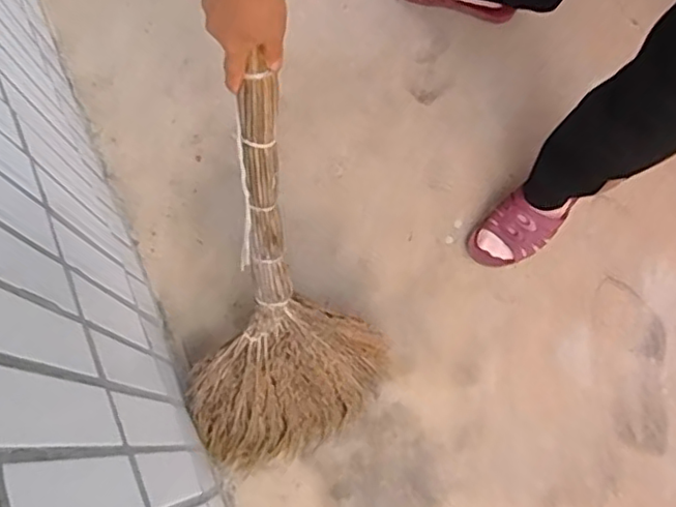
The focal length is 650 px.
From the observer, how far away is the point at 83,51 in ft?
3.829

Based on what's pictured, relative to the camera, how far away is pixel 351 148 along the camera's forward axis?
3.647 feet

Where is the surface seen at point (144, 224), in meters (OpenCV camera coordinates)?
(-0.323, -0.049, 1.084)

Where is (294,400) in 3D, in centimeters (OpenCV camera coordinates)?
(-6.4, 21.7, 95.5)

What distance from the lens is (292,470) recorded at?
984mm

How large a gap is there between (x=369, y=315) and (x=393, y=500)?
0.279 metres

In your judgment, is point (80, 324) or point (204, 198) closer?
point (80, 324)

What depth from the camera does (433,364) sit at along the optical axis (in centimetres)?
101.8

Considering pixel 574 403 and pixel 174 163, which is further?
pixel 174 163

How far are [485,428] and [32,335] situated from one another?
674 millimetres

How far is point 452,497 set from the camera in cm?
97.2

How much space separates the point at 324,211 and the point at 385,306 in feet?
0.615

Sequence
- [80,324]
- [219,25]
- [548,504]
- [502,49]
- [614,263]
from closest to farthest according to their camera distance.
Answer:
1. [219,25]
2. [80,324]
3. [548,504]
4. [614,263]
5. [502,49]

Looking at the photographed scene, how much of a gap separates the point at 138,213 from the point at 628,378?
0.830 meters

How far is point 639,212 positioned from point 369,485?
615 mm

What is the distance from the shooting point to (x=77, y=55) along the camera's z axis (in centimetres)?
116.3

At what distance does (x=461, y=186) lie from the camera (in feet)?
3.582

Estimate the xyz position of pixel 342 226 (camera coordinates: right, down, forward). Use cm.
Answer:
(0.7, -4.5, 106.6)

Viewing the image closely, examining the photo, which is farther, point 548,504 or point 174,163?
point 174,163

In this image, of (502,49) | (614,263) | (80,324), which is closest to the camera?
(80,324)

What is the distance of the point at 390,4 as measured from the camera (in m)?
1.189

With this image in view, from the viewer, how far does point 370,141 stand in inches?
43.86

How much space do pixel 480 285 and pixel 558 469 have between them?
298mm
